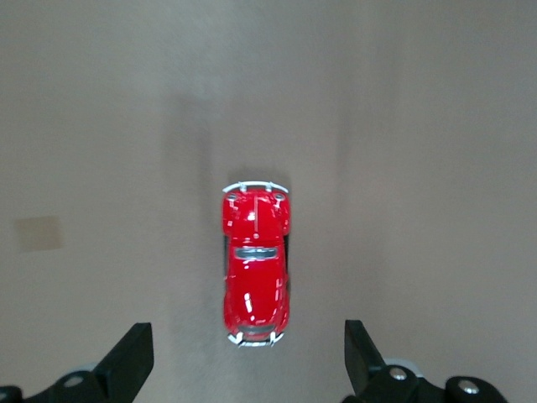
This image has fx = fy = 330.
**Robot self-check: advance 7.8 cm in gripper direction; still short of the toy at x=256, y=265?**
No.

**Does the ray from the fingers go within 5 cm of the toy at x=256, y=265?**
Yes.

